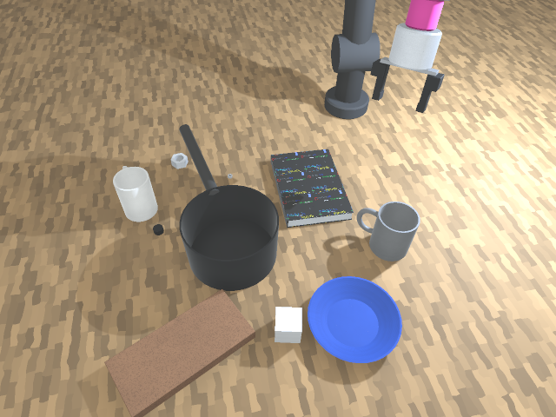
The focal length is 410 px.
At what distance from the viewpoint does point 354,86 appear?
1016 mm

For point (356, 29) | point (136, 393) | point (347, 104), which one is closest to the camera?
point (136, 393)

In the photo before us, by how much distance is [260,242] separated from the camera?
0.79 m

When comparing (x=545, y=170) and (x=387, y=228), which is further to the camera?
(x=545, y=170)

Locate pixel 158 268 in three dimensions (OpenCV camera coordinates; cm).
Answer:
(-21.7, 11.0, 75.2)

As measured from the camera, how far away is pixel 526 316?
0.70m

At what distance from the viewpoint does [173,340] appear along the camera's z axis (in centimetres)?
63.9

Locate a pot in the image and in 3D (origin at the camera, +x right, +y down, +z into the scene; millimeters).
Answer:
(228,229), at (-98, 42, 810)

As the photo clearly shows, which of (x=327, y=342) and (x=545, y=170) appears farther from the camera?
(x=545, y=170)

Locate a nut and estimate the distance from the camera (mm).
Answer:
[179, 161], 920 mm

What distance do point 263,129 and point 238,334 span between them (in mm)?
548

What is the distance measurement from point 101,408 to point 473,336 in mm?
585

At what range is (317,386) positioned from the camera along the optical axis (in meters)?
0.62

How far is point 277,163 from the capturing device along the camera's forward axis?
0.91 m

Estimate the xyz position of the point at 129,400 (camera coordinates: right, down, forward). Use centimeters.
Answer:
(-20.9, 27.0, 57.9)

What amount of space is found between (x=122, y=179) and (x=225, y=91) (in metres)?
0.45

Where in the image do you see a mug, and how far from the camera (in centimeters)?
(137, 198), 77.7 centimeters

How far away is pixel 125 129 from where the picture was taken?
1017 mm

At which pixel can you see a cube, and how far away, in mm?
[287, 325], 640 mm

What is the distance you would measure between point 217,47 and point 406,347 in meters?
1.05

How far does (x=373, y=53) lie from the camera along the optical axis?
94.8 cm
